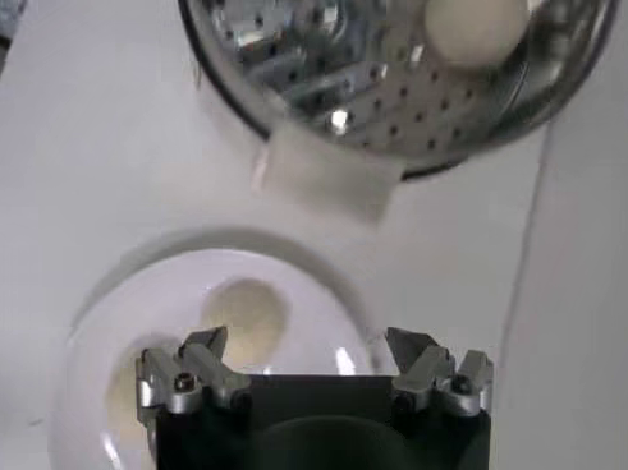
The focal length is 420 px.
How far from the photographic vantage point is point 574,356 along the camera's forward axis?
48.9 cm

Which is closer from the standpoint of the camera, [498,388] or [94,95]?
[94,95]

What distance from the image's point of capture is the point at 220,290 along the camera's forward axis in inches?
15.75

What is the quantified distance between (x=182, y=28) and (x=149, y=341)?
0.310m

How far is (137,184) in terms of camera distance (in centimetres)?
39.6

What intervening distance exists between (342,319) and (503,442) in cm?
23.9

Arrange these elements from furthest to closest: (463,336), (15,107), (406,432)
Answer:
(463,336) → (15,107) → (406,432)

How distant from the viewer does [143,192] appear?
396 millimetres

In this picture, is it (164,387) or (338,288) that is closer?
(164,387)

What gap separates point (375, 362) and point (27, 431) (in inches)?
13.20

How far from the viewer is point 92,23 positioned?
15.49 inches

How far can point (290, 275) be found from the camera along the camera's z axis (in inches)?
16.11

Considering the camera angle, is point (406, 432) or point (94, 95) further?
point (94, 95)

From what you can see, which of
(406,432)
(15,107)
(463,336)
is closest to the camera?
(406,432)

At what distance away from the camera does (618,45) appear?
51.6 centimetres

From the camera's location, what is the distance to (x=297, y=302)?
413 mm

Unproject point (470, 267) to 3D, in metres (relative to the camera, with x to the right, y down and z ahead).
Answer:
(0.172, 0.036, 0.475)

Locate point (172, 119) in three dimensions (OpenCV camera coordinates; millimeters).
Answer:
(-141, -114, 406)

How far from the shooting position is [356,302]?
17.14 inches

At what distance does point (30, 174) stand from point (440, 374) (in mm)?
395

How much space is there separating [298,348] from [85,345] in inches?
7.92

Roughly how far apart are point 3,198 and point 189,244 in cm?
17.6

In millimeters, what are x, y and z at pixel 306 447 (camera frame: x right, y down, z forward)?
(-2, 64, 125)
